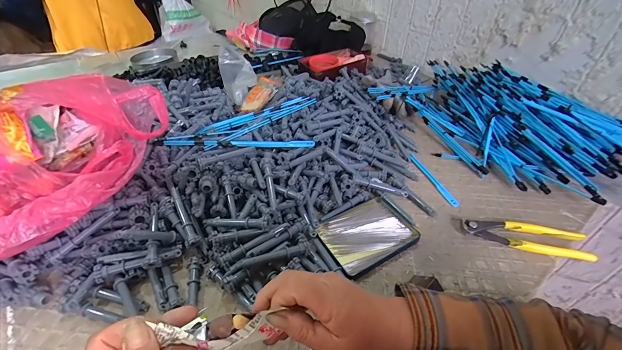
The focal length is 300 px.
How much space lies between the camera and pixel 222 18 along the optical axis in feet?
5.78

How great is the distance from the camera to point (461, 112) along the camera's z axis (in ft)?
2.04

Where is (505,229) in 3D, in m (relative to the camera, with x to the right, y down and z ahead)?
(0.283, 0.079, 0.435)

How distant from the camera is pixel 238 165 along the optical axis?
49.0 cm

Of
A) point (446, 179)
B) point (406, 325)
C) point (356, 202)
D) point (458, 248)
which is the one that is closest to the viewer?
point (406, 325)

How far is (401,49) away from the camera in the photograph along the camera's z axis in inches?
35.67

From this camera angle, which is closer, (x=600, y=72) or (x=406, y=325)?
(x=406, y=325)

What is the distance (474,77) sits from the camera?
2.170 ft

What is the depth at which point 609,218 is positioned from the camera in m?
0.64

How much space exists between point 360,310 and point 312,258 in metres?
0.17

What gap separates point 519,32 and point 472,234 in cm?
49.8

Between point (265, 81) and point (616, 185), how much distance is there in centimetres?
67.6

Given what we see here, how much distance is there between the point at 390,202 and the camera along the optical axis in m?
0.48

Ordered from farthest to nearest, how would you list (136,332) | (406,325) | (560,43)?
(560,43) > (406,325) > (136,332)

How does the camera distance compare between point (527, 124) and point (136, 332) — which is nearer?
point (136, 332)

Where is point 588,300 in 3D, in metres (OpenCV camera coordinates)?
(0.695, 0.315, 0.746)

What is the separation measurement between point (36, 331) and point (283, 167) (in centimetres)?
35.8

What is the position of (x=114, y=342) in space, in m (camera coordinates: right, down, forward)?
(-0.132, 0.112, 0.200)

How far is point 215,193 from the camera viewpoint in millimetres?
454

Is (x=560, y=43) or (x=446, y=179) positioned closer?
(x=446, y=179)

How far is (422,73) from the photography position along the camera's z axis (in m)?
0.86

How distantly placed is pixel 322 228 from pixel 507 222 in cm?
26.8

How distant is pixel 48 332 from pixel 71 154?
23.8 centimetres
